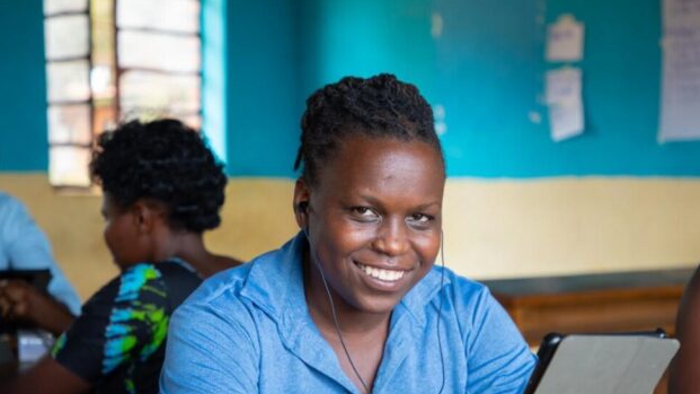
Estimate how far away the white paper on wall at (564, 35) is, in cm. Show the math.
Endpoints: (564, 13), (564, 62)
Physical span ≈ 27.6 cm
Span in the image = 62 − 13 = 49 px
Focal length ≈ 1130 px
Depth = focal length × physical span ÷ span in the image = 1130 × 27.6 ÷ 49 = 636.5 cm
